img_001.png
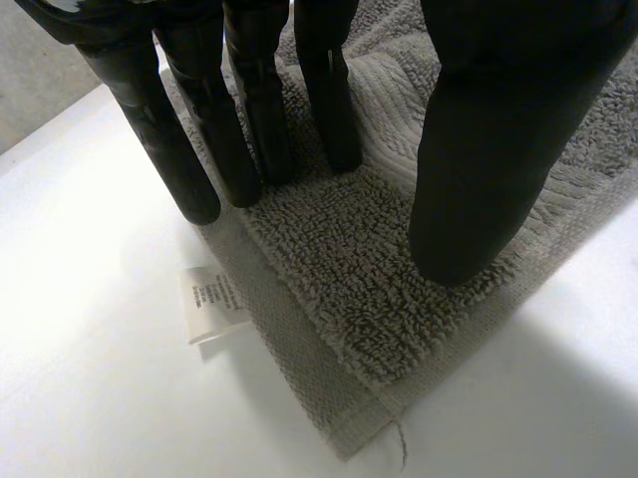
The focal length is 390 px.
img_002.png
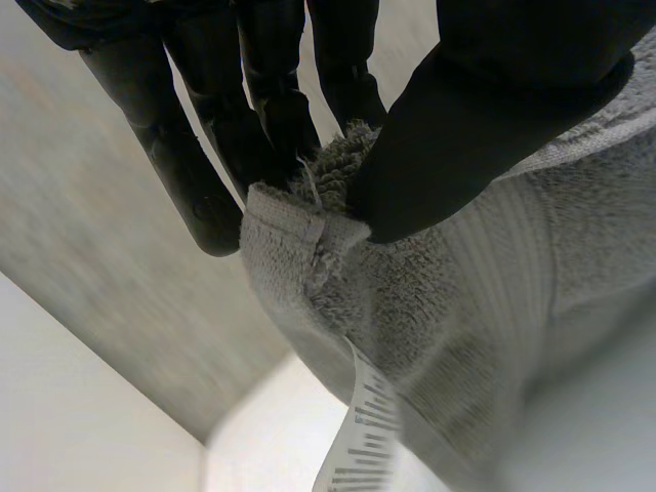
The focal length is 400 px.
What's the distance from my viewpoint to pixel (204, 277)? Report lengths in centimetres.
~68.0cm
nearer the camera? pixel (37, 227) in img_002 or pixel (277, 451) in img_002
pixel (277, 451) in img_002
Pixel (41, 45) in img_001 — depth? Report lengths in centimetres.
~53.5cm
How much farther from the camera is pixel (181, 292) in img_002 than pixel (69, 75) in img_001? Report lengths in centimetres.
11.0cm
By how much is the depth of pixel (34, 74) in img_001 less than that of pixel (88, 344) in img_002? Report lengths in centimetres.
10.1cm
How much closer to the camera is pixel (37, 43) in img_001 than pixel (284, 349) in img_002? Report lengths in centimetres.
19.4cm
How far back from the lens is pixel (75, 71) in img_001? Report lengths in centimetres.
~56.5cm
